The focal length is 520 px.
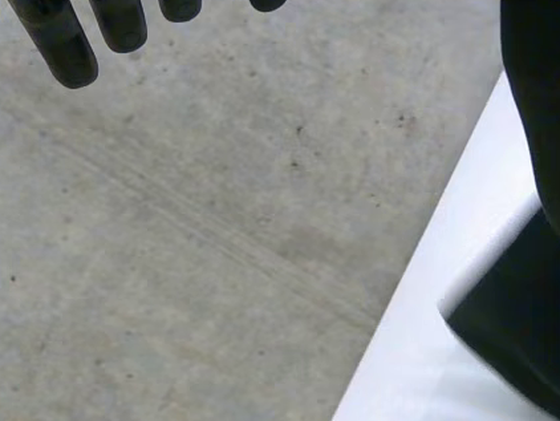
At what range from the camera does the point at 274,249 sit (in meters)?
0.519

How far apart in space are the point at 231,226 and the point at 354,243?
0.127 meters

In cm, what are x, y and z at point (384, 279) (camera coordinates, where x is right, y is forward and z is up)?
(10.6, 53.2, -7.0)

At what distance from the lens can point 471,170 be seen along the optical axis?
1.693 feet

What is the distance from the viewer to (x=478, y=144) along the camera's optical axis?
540 millimetres

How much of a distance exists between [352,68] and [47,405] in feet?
1.479

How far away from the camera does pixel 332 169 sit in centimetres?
54.8

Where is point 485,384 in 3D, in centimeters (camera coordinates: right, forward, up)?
(11.2, 28.8, -9.5)

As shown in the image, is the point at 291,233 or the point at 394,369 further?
the point at 291,233

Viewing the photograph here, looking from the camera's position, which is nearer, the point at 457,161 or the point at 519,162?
the point at 519,162

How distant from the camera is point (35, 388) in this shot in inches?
17.86

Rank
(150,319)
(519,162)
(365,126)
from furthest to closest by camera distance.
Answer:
(365,126) → (150,319) → (519,162)

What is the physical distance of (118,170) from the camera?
50.7 centimetres

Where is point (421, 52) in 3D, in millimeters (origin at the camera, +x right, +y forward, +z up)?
(163, 599, 183)

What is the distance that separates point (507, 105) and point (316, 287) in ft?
0.869

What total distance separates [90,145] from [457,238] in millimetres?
353

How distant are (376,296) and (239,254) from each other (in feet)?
0.472

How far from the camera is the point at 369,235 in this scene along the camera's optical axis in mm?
539

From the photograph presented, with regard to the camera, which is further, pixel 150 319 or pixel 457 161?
pixel 457 161

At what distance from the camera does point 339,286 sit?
0.523 meters

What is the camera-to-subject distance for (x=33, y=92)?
50.8 cm

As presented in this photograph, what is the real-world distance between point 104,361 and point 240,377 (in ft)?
0.408

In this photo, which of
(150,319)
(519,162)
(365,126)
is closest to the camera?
(519,162)
